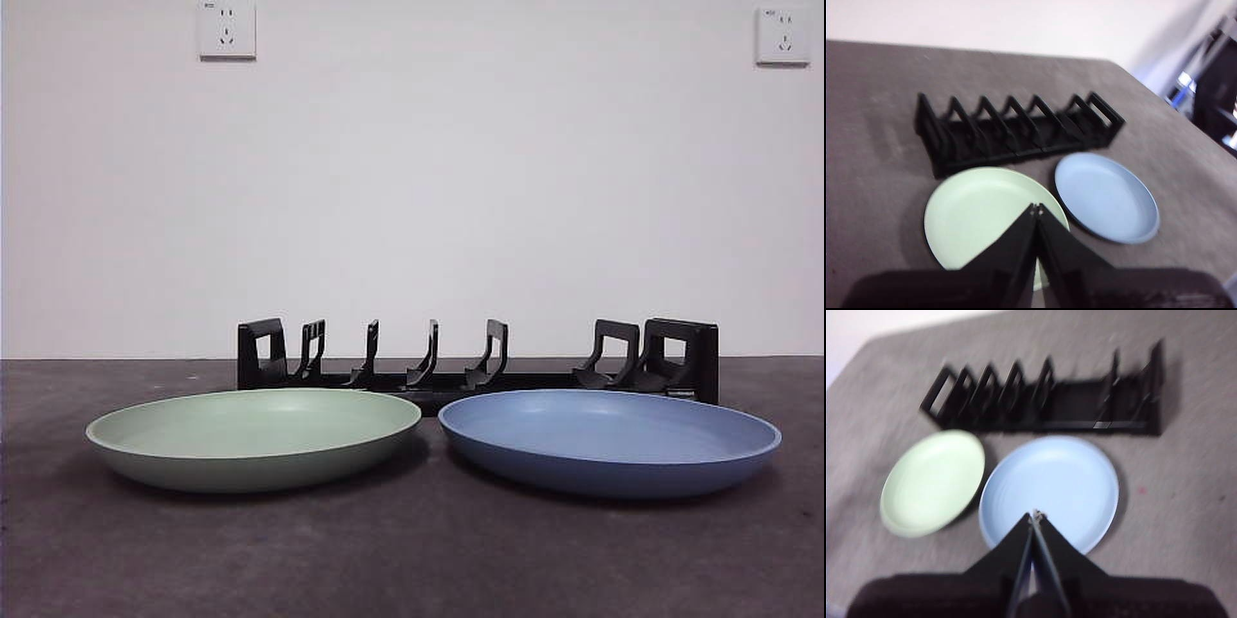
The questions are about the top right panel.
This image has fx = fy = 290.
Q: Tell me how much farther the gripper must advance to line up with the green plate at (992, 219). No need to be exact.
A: 10 in more.
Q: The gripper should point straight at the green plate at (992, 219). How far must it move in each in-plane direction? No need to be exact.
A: Move 3 in to the left and 7 in down.
